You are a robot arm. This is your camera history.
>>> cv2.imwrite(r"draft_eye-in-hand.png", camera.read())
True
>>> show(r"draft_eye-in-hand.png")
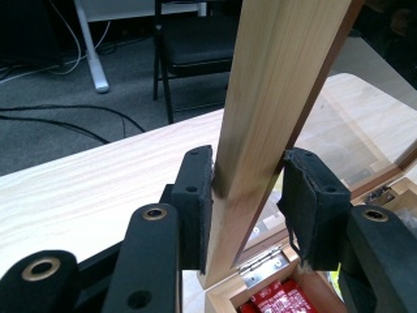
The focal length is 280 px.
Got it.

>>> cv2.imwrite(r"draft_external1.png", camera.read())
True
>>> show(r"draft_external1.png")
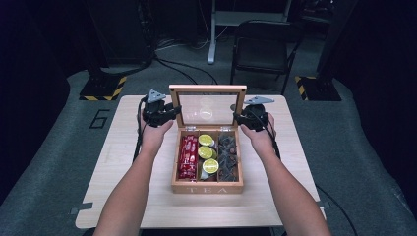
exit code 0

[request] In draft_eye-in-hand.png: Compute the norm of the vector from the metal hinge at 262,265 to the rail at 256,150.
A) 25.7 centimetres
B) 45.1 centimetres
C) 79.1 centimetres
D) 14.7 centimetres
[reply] D
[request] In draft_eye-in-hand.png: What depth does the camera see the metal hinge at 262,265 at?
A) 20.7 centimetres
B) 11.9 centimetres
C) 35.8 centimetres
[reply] A
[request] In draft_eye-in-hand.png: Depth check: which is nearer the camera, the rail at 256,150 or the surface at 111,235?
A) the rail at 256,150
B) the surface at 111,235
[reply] A
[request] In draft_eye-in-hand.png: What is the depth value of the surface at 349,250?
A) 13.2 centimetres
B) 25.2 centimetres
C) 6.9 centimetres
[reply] C
